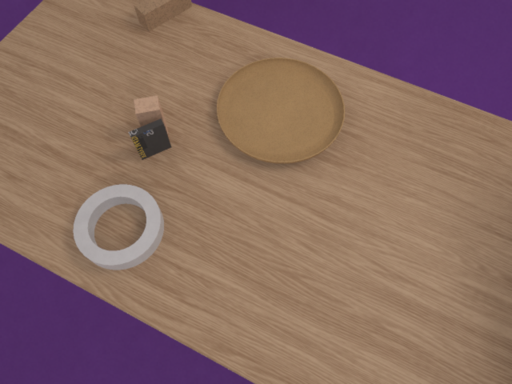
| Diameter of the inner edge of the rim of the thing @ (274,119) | 19.2 centimetres |
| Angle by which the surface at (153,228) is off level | 0 degrees |
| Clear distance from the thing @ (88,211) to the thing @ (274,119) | 13.8 centimetres |
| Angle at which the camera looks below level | 65 degrees |
